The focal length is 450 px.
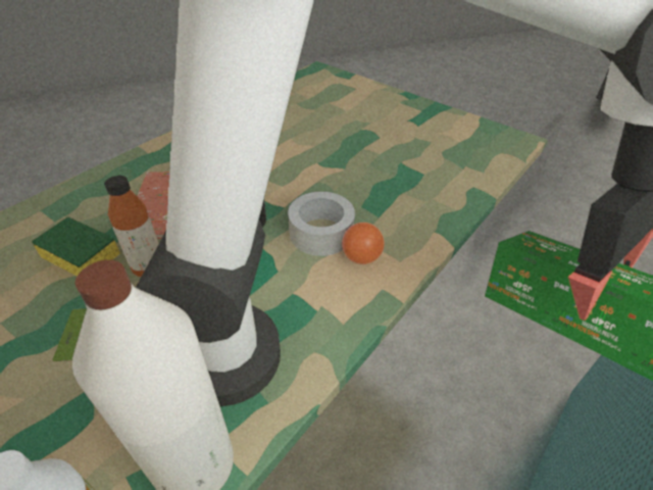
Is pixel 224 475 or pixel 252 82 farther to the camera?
pixel 224 475

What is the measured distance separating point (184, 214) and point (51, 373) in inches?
14.40

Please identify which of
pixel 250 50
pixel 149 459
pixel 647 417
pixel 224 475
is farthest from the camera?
pixel 647 417

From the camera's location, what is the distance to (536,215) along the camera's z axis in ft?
6.599

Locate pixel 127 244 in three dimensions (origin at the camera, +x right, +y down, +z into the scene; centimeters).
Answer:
(-29.0, -0.1, 65.0)

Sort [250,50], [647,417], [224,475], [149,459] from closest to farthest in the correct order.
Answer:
[250,50] → [149,459] → [224,475] → [647,417]

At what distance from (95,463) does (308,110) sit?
0.854 metres

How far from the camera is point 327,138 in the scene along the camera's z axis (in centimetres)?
100.4

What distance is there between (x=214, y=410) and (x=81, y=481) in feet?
0.390

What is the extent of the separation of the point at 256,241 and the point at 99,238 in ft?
1.184

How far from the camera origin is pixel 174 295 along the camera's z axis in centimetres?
41.9

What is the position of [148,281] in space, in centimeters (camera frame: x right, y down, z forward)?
(-16.2, 3.3, 40.8)

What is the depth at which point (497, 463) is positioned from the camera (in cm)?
124.0

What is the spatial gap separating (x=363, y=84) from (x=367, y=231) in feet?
2.183

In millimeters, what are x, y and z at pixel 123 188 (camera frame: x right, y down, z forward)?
(-272, -76, 601)

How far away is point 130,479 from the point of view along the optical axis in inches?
19.24

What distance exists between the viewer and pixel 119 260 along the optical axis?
72.4 cm

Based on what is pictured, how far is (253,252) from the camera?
474 mm

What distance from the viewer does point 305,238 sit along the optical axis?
71.9 cm

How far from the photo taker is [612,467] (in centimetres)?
65.7

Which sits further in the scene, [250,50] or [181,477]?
[181,477]

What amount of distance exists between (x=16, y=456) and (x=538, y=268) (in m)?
0.481

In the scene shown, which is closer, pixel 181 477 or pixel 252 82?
pixel 252 82
